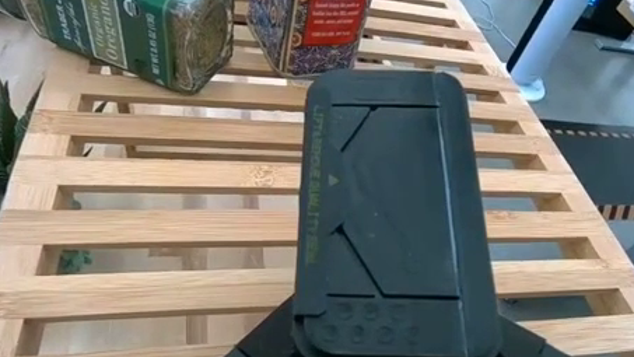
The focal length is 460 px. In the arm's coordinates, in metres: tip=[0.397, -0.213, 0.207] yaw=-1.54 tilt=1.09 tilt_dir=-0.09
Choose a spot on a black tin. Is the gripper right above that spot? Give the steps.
Black tin: at (393, 216)
Going straight down, the gripper lands at: (372, 311)
Offset right in the image ≈ -0.010 m, ignoring height (the point only appears right of the landing spot because of the viewpoint)
Offset up in the image ≈ -0.009 m, ignoring height (the point only appears above the landing spot because of the viewpoint)
Image right, in the arm's axes = (cos(yaw), sin(yaw)) = (cos(-1.54), sin(-1.54)) = (0.031, -1.000)
Image up, in the arm's axes = (-sin(yaw), cos(yaw)) = (1.000, 0.031)
Move = offset right × image right + offset up × image up = -0.010 × (0.031, -1.000) + (-0.009) × (1.000, 0.031) = (-0.009, 0.010) m
Target = tip + move = (0.397, -0.213) + (-0.009, 0.010) = (0.388, -0.203) m
Length of the move = √((-0.009)² + 0.010²) = 0.013 m
Lined up (within 0.02 m)? 0.013 < 0.02, so yes
